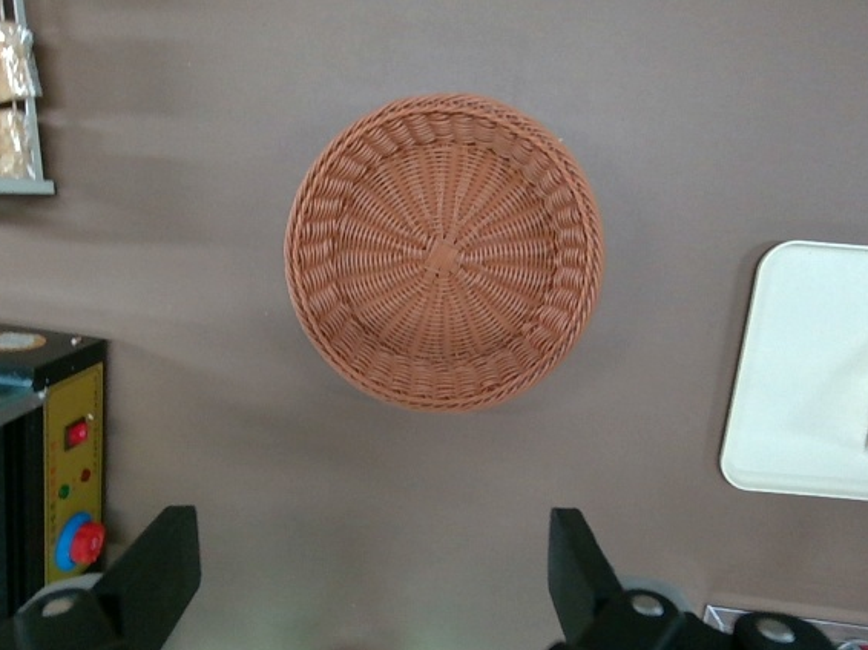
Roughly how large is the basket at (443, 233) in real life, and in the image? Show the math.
Physical span ≈ 29.0 cm
Edge pixels: (443, 95), (443, 410)
Span in the image = 410 - 95 = 315 px
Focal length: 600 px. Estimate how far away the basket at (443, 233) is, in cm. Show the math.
Depth = focal length · physical span / span in the image = 600 · 29.0 / 315 = 55.2 cm
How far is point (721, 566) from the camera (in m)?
0.659
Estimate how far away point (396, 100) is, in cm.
57.3
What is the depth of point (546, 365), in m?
0.564
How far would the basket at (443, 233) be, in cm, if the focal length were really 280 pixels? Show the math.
Depth = focal length · physical span / span in the image = 280 · 29.0 / 315 = 25.8 cm
